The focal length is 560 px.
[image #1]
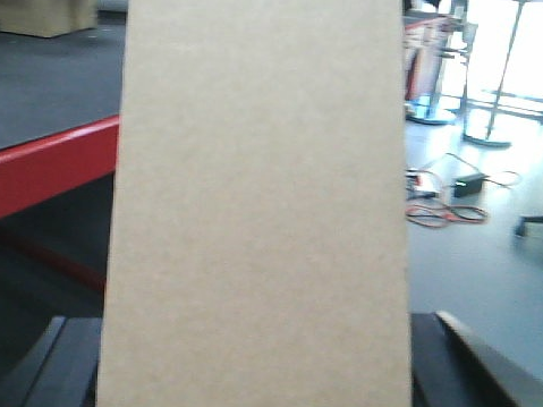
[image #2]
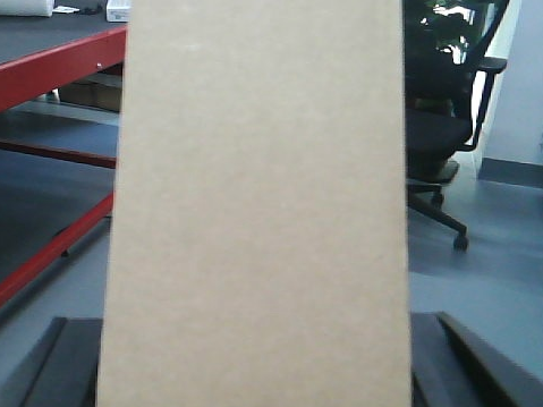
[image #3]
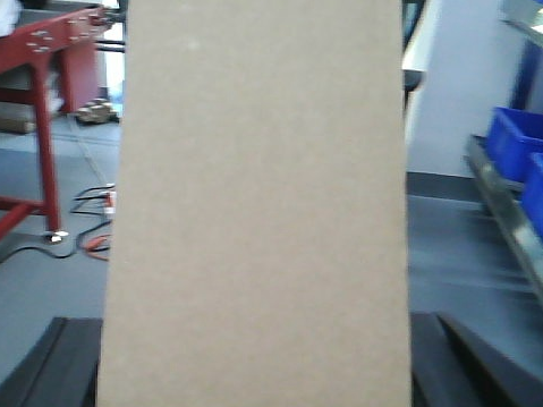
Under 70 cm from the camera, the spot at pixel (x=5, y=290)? Nope
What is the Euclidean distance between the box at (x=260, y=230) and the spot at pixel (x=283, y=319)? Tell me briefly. That's roughly 1.3 cm.
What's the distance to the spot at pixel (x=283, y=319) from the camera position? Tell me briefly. Approximately 8.1 cm.
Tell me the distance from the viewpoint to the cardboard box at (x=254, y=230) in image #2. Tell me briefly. 8.4 cm from the camera.
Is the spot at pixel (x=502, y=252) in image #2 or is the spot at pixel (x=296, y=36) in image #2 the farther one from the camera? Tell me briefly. It's the spot at pixel (x=502, y=252) in image #2.
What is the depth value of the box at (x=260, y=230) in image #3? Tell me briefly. About 8.3 cm.
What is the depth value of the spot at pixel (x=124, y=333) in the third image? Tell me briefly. It's roughly 8.0 cm from the lens.
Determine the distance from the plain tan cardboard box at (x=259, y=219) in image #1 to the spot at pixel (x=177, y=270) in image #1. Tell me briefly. That's roughly 1.5 cm.
